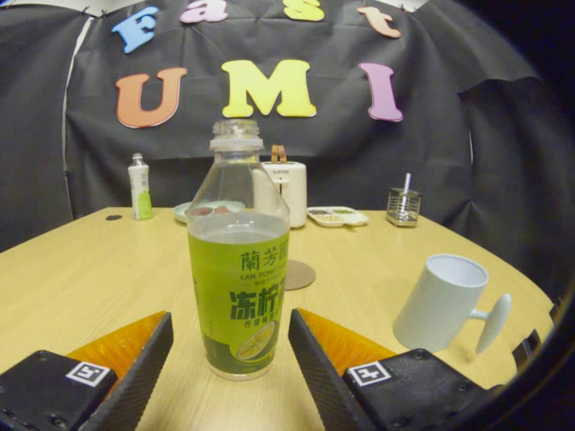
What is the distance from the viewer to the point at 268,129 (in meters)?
0.790

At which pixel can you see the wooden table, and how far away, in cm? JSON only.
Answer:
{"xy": [65, 290], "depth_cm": 20.3}

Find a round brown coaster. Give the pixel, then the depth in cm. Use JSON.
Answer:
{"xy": [298, 275], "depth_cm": 33.3}

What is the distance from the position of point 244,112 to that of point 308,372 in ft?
2.824

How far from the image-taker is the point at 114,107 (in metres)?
0.677

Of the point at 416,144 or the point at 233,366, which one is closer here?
the point at 233,366

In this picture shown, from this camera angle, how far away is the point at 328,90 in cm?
77.6

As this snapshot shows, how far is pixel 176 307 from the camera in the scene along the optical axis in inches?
9.17

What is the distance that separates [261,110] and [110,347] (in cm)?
86.3

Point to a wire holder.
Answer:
[404,206]

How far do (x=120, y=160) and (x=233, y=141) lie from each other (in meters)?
0.878

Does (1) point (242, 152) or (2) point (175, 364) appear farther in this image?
(2) point (175, 364)

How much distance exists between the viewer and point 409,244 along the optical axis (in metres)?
0.478

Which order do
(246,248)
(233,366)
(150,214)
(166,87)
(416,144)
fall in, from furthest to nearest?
1. (416,144)
2. (166,87)
3. (150,214)
4. (233,366)
5. (246,248)

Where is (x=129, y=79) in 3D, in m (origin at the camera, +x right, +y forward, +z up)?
(-0.600, 0.658, 0.664)

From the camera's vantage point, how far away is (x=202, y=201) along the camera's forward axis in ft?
0.387

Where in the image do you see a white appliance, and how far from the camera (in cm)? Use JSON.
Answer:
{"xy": [288, 182], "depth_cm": 52.0}

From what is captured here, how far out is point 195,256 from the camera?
0.398 ft

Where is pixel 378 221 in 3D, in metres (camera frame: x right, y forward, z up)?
(0.261, 0.644, -0.019)

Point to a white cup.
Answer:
[442,303]

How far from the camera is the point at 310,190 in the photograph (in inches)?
33.67

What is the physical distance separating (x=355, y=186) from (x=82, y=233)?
892mm

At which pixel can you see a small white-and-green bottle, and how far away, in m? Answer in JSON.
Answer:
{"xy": [140, 187], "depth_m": 0.556}
